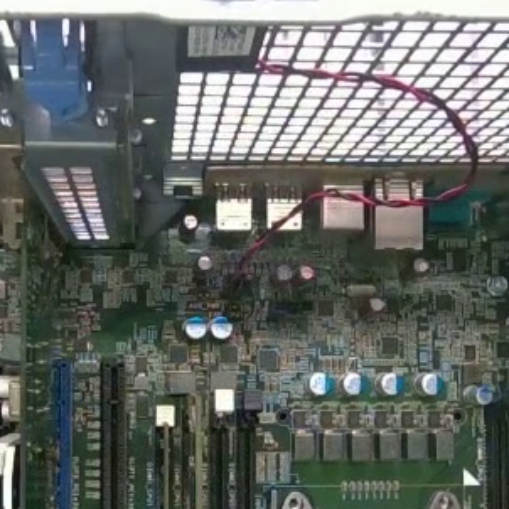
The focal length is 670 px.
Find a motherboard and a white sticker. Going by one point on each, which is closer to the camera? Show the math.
Motherboard: at (337, 423), depth ≈ 24.9 cm
White sticker: at (206, 41), depth ≈ 11.3 cm
Depths: 11.3 < 24.9
Answer: white sticker
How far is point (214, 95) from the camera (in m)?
0.16
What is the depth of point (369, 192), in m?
0.23
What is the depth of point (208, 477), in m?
0.25
